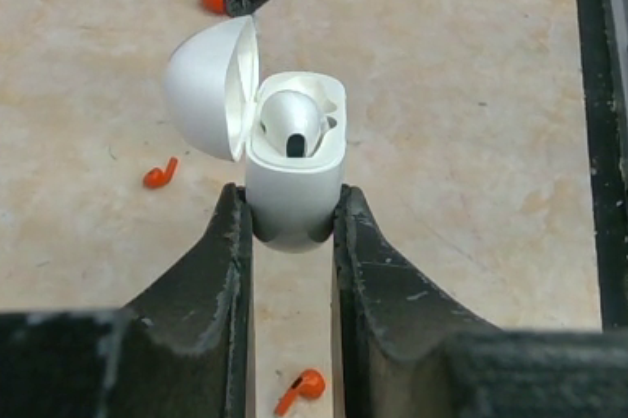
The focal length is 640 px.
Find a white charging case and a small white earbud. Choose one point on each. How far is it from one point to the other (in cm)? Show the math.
White charging case: pixel (217, 95), depth ≈ 12.1 cm
Small white earbud: pixel (290, 116), depth ≈ 12.5 cm
Difference in the image plane ≈ 1.4 cm
Depth difference = 12.5 − 12.1 = 0.4 cm
Distance = √(difference in the image plane² + depth difference²) = √(1.4² + 0.4²) = 1.5 cm
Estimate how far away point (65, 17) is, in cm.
62.1
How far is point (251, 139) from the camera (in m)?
0.12
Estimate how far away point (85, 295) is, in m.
0.41
